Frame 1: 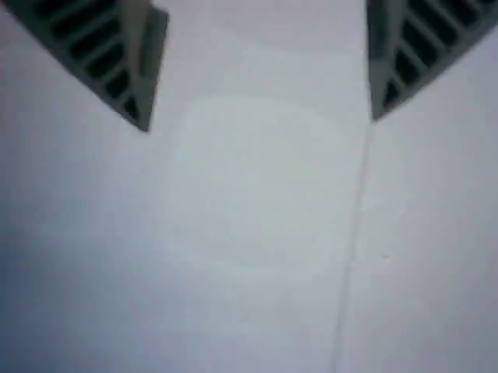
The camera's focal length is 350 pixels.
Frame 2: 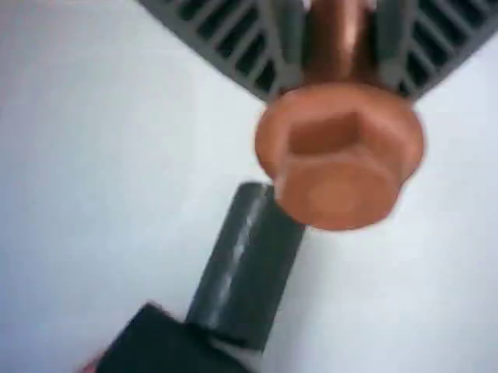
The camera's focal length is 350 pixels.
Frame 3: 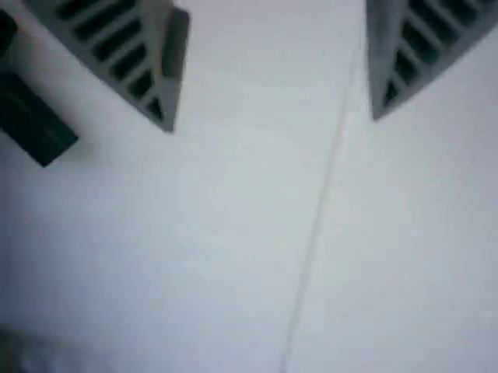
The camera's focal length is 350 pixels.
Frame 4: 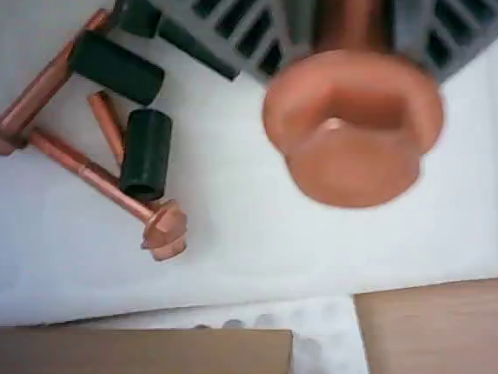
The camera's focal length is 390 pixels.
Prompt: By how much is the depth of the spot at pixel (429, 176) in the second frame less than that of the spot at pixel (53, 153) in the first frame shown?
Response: 0.045 m.

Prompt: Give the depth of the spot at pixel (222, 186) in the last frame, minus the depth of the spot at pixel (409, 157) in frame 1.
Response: 0.037 m.

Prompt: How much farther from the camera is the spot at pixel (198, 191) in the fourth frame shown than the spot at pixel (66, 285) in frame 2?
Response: 0.053 m.

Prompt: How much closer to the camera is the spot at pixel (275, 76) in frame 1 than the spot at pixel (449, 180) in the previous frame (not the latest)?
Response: 0.083 m.

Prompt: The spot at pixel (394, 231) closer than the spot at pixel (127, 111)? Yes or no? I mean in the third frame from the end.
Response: No.

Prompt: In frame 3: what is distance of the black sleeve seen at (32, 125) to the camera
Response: Roughly 0.243 m.

